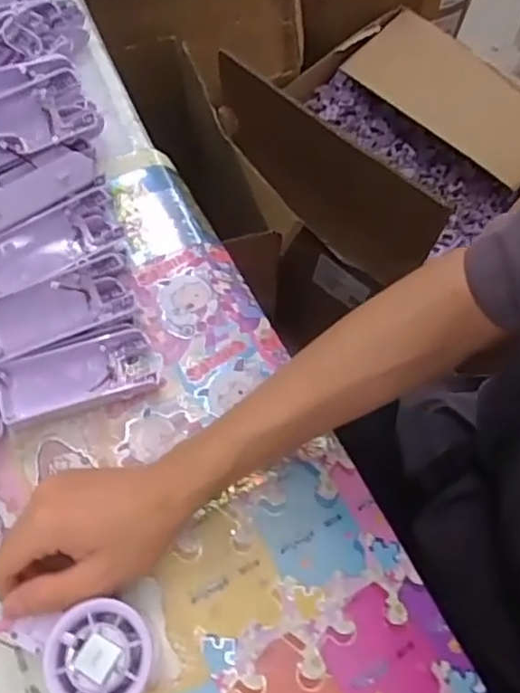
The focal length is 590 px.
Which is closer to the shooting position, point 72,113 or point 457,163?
point 72,113

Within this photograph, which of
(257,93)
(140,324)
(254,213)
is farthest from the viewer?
(254,213)

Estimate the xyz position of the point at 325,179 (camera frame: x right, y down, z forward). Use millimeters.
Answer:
(85, -218, 782)

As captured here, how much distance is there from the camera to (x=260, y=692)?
364 millimetres

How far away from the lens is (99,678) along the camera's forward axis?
314 millimetres

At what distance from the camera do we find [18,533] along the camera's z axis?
0.335 meters

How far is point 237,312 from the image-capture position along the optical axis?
18.80 inches

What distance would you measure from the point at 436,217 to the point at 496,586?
0.416m

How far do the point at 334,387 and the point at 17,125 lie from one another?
306 mm

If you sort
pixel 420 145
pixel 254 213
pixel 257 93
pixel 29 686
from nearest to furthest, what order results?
1. pixel 29 686
2. pixel 257 93
3. pixel 254 213
4. pixel 420 145

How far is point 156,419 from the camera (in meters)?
0.432

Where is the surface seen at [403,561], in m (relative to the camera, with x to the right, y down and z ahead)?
(0.101, 0.150, 0.416)

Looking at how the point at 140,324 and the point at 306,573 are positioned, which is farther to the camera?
the point at 140,324

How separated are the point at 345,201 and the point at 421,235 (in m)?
0.111

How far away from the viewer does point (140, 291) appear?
472 mm

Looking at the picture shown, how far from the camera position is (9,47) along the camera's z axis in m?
0.484

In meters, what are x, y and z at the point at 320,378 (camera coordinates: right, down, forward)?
(0.038, 0.020, 0.371)

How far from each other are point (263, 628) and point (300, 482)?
0.321 feet

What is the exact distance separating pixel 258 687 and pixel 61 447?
205 mm

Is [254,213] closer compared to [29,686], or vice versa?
[29,686]

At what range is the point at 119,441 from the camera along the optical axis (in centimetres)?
42.5

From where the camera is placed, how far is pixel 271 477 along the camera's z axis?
0.418m

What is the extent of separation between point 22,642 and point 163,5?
0.794 meters
